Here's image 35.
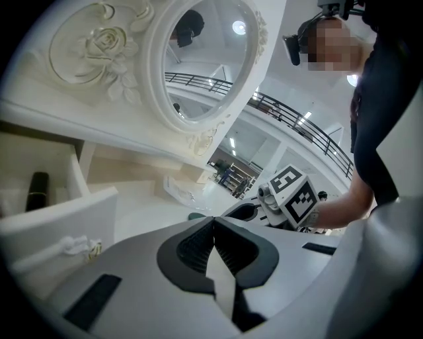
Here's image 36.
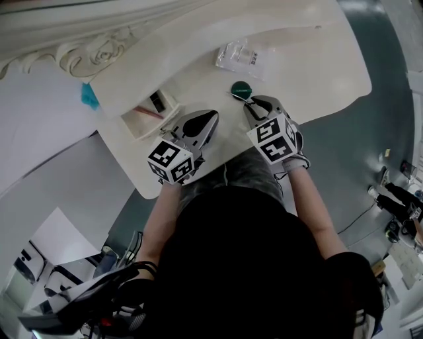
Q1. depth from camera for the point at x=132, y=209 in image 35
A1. 12.2 centimeters.

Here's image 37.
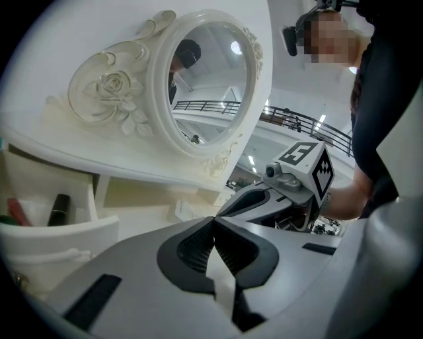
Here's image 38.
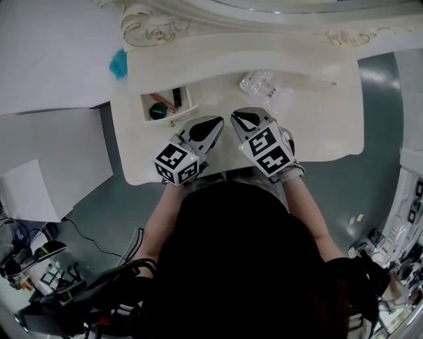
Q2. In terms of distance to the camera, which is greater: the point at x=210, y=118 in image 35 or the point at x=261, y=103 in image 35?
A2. The point at x=261, y=103 in image 35.

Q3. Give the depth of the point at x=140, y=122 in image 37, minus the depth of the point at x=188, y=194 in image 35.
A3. -10.5 centimeters.

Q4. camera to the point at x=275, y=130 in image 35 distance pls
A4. 237.0 centimeters.

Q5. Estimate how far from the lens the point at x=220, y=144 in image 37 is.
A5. 46.8 centimeters.

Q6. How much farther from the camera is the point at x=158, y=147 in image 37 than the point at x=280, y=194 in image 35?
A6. 11.2 centimeters.

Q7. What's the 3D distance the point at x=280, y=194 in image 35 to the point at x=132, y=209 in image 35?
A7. 22.6 centimeters.

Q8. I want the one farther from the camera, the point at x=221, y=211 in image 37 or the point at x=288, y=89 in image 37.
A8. The point at x=288, y=89 in image 37.

